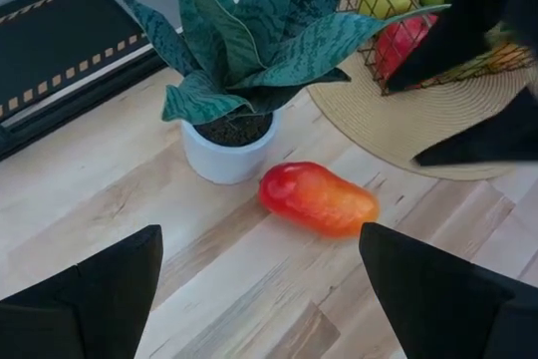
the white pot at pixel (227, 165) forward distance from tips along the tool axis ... 20.3 centimeters
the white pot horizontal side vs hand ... left
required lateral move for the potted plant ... left
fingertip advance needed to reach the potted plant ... 14.4 centimeters
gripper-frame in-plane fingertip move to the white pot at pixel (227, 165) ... left by 1.5 centimeters, then down by 3.5 centimeters
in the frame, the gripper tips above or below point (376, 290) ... above
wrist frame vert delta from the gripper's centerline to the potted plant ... up by 6.2 centimeters
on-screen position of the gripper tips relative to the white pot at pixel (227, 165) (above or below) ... below
